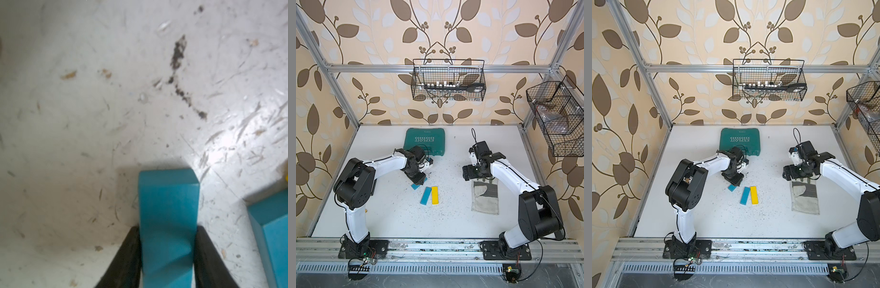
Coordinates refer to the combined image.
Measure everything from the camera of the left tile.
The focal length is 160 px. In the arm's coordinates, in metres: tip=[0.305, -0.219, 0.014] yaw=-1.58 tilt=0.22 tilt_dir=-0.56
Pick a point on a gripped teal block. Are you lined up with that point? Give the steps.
Gripped teal block: pixel (168, 212)
Going straight down, the gripper lands at: (167, 234)
Offset right in the picture ≈ -0.001 m
Offset up in the picture ≈ 0.022 m
Picture right, in the arm's axes = (cos(yaw), sin(yaw)) = (cos(-1.58), sin(-1.58)) = (-0.009, -1.000)
Picture up, in the arm's axes = (-sin(yaw), cos(yaw)) = (1.000, -0.009)
Move = offset right × picture right + offset up × picture up = -0.001 × (-0.009, -1.000) + 0.022 × (1.000, -0.009) = (0.022, 0.001) m
New position = tip + move = (0.305, -0.219) + (0.022, 0.001) = (0.327, -0.218) m
Length of the move = √(0.022² + 0.001²) = 0.022 m
Lined up (within 0.02 m)? 0.022 ≥ 0.02, so no
